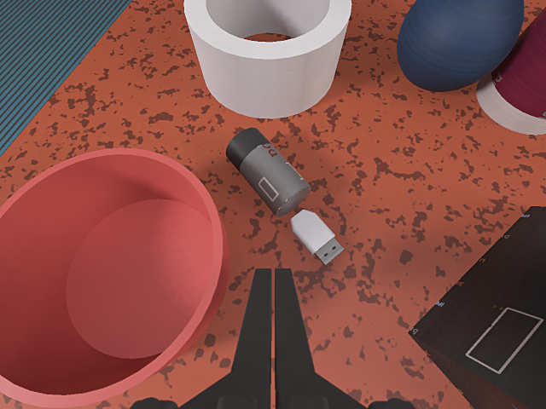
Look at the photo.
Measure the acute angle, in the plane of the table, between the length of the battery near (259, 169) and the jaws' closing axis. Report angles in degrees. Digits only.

52

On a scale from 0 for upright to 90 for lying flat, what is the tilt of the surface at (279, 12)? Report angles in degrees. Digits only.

0

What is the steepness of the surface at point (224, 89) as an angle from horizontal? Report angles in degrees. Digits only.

90

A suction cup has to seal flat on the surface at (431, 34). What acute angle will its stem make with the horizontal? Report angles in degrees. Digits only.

25

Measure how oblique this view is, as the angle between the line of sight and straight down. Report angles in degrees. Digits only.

22

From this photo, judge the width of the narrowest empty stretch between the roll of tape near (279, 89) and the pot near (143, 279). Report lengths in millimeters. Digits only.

70

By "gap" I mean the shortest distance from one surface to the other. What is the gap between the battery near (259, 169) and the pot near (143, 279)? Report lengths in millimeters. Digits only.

26

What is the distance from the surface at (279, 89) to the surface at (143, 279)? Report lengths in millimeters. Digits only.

136

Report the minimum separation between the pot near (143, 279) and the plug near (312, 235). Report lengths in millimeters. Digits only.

37

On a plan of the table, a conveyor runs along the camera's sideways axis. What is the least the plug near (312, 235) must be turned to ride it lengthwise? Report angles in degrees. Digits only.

52

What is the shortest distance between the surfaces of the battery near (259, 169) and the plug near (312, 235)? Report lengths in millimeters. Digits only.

5

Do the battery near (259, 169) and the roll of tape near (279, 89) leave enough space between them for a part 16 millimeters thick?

yes

